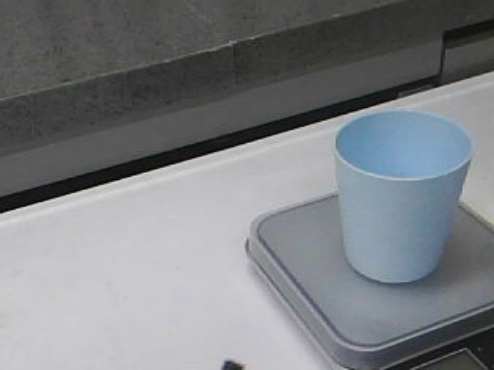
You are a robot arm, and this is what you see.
breadth of the cup seen at [400, 159] - 64 millimeters
the cup seen at [400, 159] longest dimension - 101 millimeters
the scale seen at [460, 348] depth value - 437 millimeters
straight-line distance the scale seen at [460, 348] to the cup seen at [400, 159] - 117 millimeters
